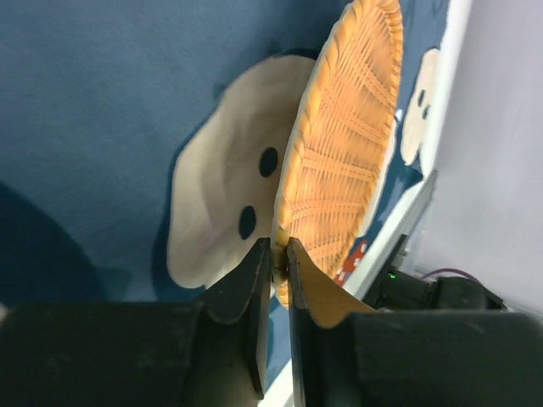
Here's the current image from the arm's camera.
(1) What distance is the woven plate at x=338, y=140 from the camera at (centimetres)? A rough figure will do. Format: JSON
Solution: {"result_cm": 20}
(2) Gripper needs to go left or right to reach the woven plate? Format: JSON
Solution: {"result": "right"}
